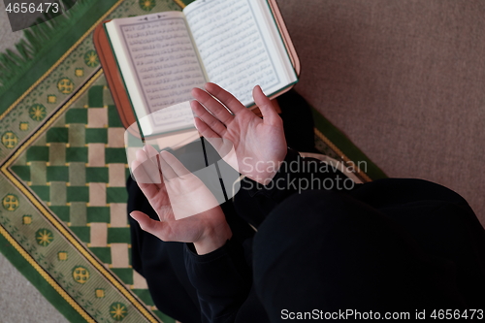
Query: the spot at [455, 18] or the spot at [153, 183] nearer to camera
Result: The closer one is the spot at [153, 183].
Query: Between the spot at [171, 4] and the book page at [157, 67], what's closest to the camera?
Result: It's the book page at [157, 67].
Query: Need depth of the spot at [260, 153] from the camera. No need to be exact.
Result: Roughly 666 mm from the viewpoint.
Query: Please determine how far apart the spot at [171, 4] and the book page at [157, 67] are. No need to be exact.
Result: Somewhere around 320 mm.
Query: How much distance lies between the spot at [153, 183] and the spot at [260, 153], point to point? No need to be exact.
Result: Roughly 169 mm in a straight line.
